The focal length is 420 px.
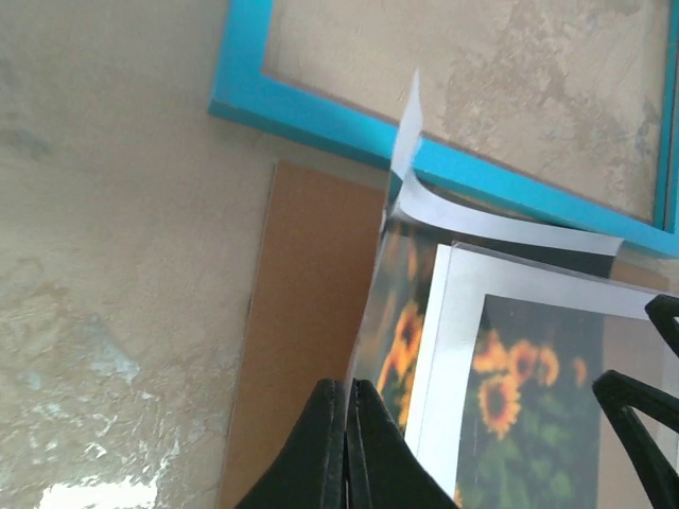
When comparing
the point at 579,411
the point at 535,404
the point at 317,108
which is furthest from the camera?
the point at 579,411

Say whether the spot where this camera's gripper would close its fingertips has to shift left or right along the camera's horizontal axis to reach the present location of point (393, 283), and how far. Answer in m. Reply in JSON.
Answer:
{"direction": "right", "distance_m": 0.030}

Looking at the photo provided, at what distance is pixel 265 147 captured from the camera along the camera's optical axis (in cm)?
22.3

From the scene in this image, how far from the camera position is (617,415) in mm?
193

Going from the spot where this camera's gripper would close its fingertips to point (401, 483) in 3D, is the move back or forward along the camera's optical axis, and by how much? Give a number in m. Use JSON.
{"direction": "back", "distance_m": 0.042}

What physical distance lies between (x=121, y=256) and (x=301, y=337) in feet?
0.326

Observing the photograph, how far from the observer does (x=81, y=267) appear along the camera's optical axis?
0.184m

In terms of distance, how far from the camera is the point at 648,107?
398 mm

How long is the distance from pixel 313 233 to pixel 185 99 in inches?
3.71

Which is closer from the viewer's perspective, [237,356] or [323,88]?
[237,356]

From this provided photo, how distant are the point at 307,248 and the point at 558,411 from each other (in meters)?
0.245

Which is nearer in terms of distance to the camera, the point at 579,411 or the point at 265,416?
the point at 265,416

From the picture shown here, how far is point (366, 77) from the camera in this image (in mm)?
253

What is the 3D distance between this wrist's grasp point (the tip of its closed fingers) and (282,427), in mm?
145

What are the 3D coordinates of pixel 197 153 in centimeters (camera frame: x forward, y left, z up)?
(20.8, 7.2, 5.2)

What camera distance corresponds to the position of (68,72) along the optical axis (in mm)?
183

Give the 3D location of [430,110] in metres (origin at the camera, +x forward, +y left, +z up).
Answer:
(0.275, -0.059, 0.097)

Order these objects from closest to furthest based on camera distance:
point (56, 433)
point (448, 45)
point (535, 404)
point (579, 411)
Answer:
1. point (56, 433)
2. point (448, 45)
3. point (535, 404)
4. point (579, 411)

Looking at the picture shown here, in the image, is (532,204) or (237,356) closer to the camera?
(237,356)

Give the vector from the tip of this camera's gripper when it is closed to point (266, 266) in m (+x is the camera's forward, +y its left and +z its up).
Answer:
(0.125, 0.041, 0.028)

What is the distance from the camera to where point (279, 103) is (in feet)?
0.681

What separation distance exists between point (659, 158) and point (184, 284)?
1.484 ft

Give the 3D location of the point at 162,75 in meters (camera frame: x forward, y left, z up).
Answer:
(0.200, 0.087, 0.088)

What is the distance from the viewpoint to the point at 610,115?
36.9cm

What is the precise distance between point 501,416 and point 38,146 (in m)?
0.315

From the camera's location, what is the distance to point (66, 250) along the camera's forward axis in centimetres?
18.1

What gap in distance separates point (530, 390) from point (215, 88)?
0.292 m
